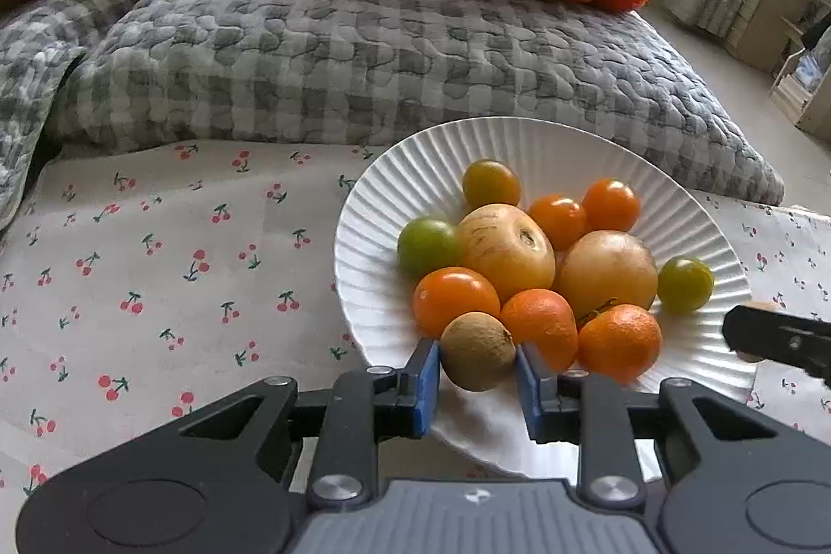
Estimate the distance from the camera to the shallow white ribbed plate. In m, please.
0.237m
Does the small round tan-brown fruit near <475, 348> surpass 0.012m in width?
Yes
What's the camera depth reading for the small round tan-brown fruit near <475, 348> (m)?
0.143m
Can you tell how far the grey checked blanket near <359, 55> is from the camera (m)?
0.271m
Estimate the real-world distance between the shallow white ribbed plate near <415, 180> and the small round tan-brown fruit near <475, 348>. In m, please.
0.118m
